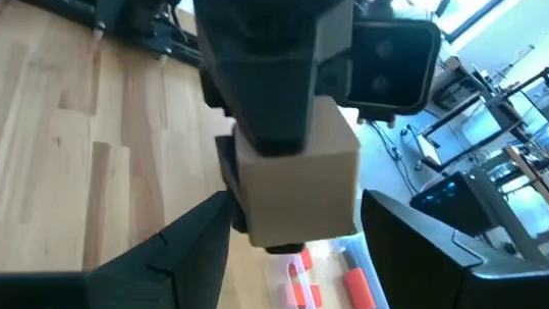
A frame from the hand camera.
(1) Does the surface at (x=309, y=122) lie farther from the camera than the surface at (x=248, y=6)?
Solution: nope
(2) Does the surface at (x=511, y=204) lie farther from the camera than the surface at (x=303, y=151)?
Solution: yep
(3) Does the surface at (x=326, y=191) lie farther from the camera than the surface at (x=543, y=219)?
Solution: nope
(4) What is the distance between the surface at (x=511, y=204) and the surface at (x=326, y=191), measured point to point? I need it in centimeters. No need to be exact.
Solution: approx. 353 centimetres
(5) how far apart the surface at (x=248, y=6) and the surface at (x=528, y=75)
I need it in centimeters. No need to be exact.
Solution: approx. 485 centimetres
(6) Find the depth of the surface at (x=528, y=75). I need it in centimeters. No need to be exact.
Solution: approx. 386 centimetres
